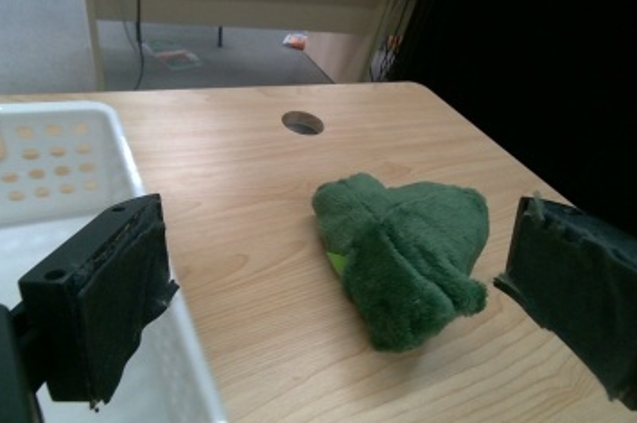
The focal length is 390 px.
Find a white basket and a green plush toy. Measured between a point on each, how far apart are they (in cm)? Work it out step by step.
White basket: at (2, 207), depth ≈ 25.6 cm
Green plush toy: at (404, 233), depth ≈ 24.6 cm
Difference across the image ≈ 26.4 cm
Depth difference = 25.6 − 24.6 = 1.0 cm
Straight-line distance = √(difference across the image² + depth difference²) = √(26.4² + 1.0²) = 26.4 cm
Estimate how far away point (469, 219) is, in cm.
26.7
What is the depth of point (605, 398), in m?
0.27
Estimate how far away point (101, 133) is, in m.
0.25
